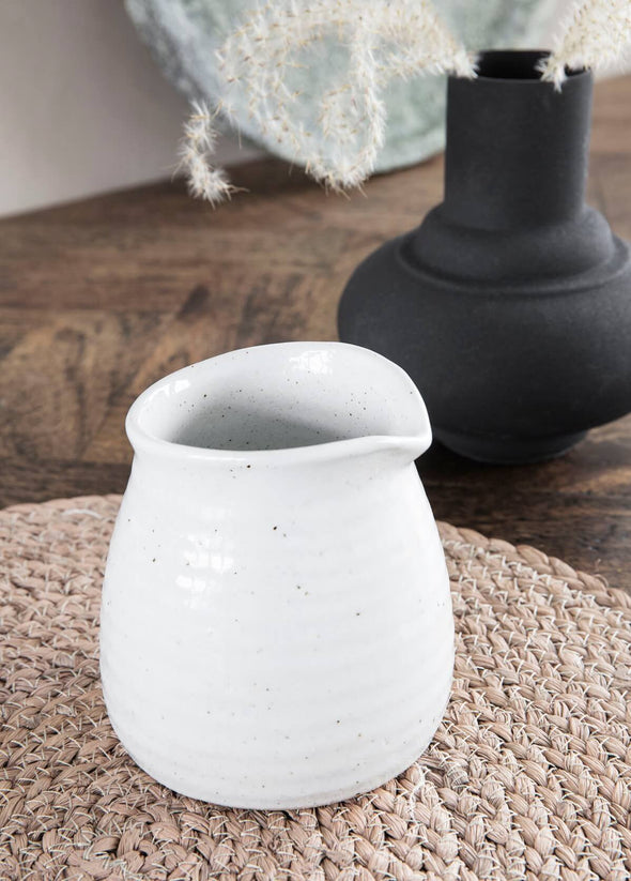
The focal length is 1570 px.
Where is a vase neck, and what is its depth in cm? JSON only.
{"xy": [517, 146], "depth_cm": 49.4}
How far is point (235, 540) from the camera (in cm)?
33.8
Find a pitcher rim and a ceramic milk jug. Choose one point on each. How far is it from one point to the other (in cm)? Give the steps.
Pitcher rim: at (288, 452), depth ≈ 33.5 cm
Ceramic milk jug: at (277, 580), depth ≈ 33.7 cm
Difference across the image ≈ 2.8 cm
Depth difference = 33.7 - 33.5 = 0.2 cm
Total distance = sqrt(difference across the image^2 + depth difference^2) = sqrt(2.8^2 + 0.2^2) = 2.8 cm
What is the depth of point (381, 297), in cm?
53.4
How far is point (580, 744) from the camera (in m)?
0.38
